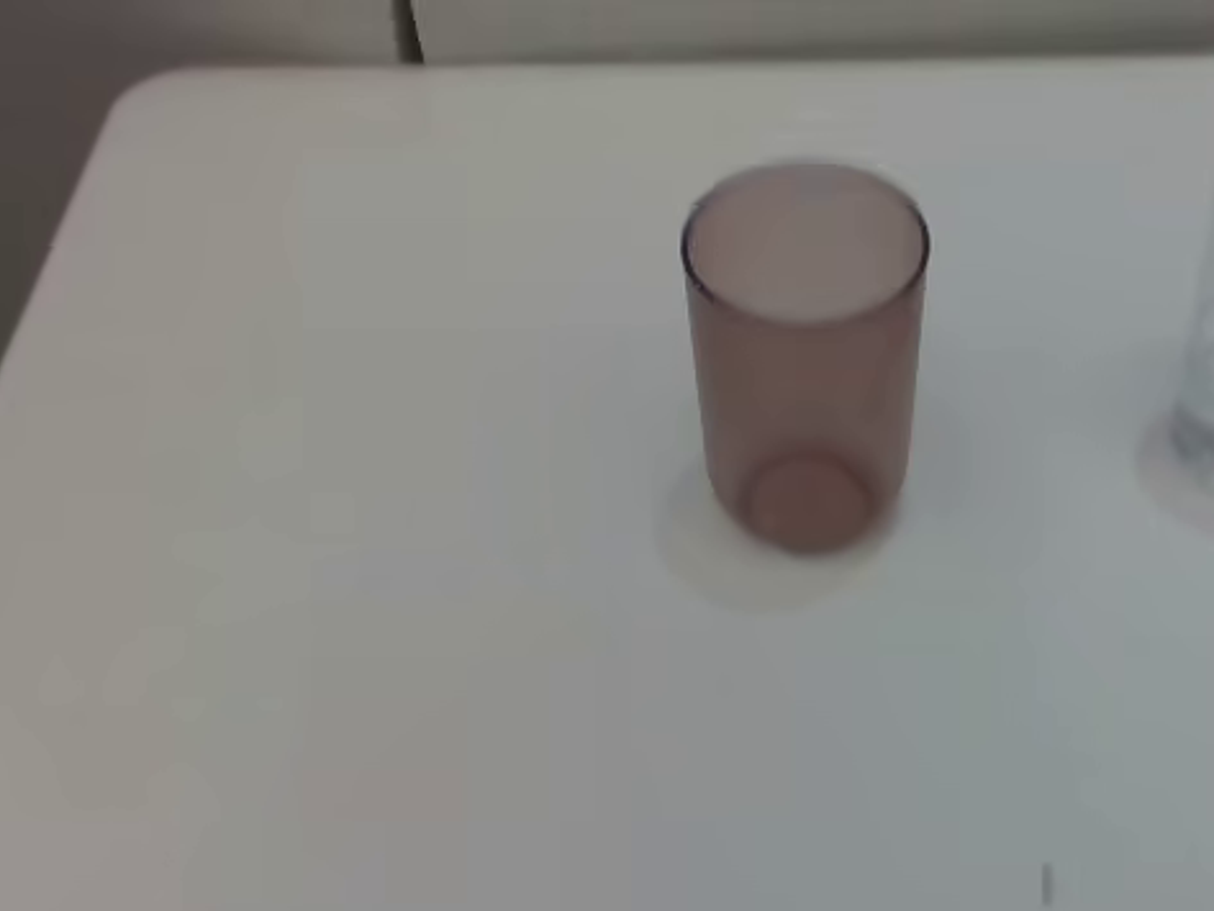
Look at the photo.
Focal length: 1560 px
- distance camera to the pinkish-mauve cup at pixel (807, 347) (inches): 16.1
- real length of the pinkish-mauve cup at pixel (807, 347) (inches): 4.4
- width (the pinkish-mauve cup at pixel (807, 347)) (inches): 2.4
